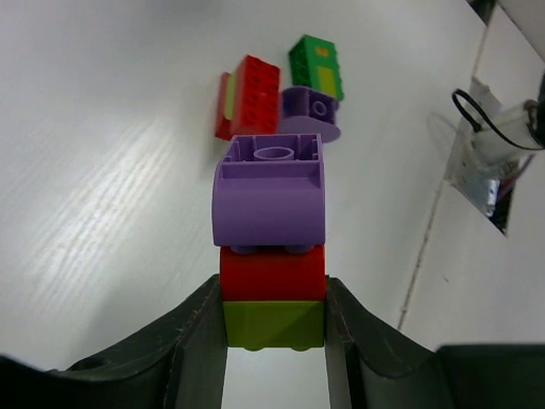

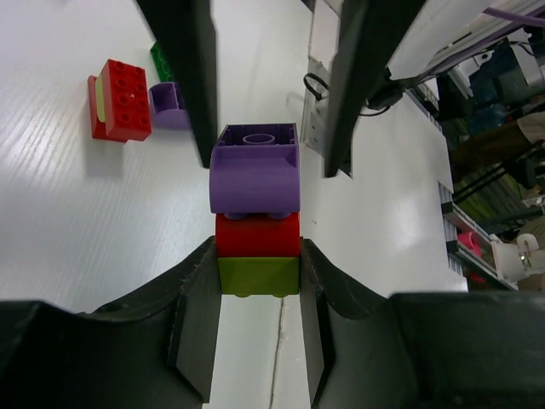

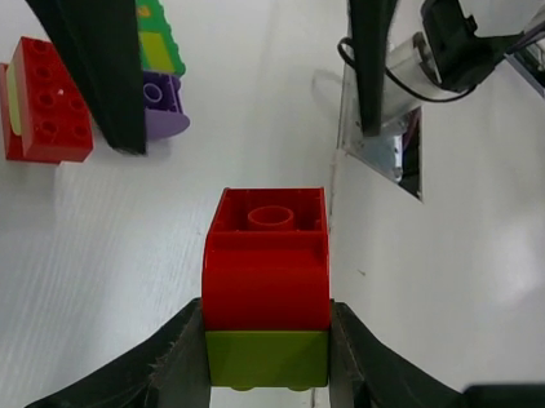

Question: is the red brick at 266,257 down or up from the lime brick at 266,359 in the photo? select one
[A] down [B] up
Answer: B

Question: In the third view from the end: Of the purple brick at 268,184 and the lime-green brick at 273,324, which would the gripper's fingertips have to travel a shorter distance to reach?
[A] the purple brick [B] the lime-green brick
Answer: B

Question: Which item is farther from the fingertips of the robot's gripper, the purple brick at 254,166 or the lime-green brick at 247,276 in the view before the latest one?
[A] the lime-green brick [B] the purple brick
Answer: B

